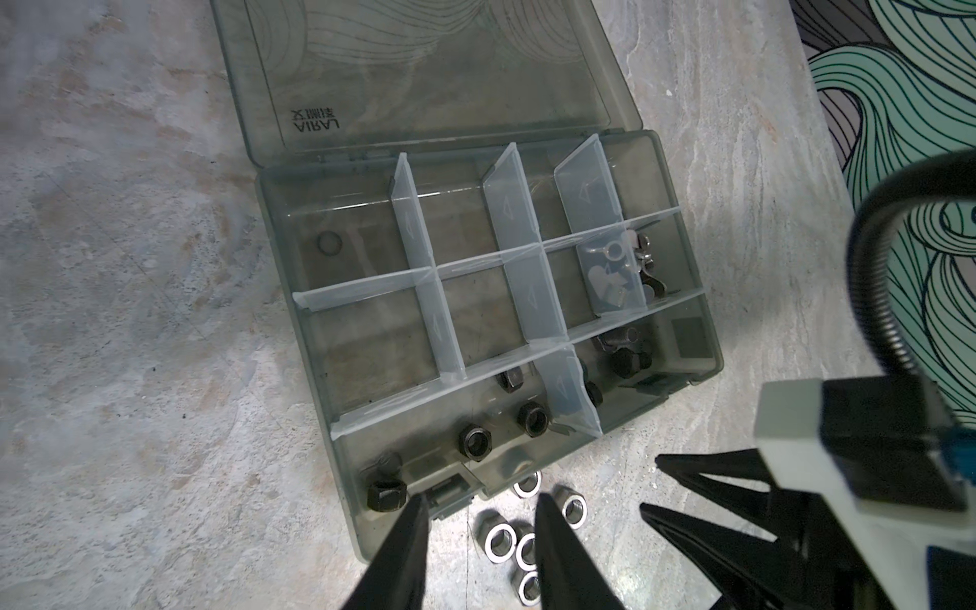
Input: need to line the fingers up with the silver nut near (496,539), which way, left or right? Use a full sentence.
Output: To center on the silver nut near (496,539), the arm must translate right.
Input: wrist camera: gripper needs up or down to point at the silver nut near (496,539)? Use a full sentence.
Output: Pointing the TCP at the silver nut near (496,539) means moving it in the image down.
